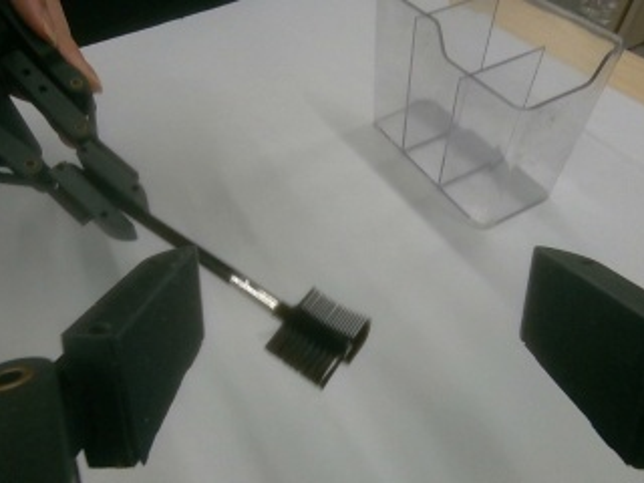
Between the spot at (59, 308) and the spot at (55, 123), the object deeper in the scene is the spot at (59, 308).
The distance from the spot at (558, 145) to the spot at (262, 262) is 6.9 in.
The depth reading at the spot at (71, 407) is 2.5 in.
